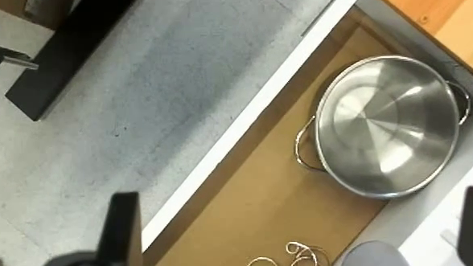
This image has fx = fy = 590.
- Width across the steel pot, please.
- 11.9 centimeters
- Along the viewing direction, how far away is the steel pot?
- 52.8 centimeters
